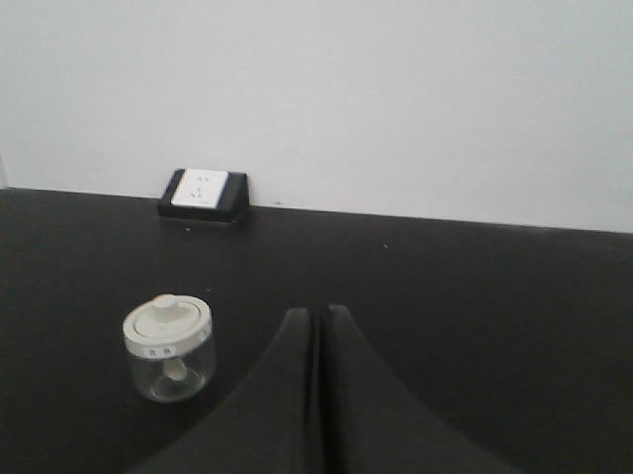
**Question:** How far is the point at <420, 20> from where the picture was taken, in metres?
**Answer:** 0.740 metres

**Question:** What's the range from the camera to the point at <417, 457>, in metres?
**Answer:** 0.064 metres

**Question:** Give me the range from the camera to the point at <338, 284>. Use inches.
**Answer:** 26.1 inches

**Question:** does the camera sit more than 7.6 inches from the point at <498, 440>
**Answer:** yes

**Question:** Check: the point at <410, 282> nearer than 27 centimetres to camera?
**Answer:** no

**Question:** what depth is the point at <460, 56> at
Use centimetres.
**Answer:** 74.8 centimetres

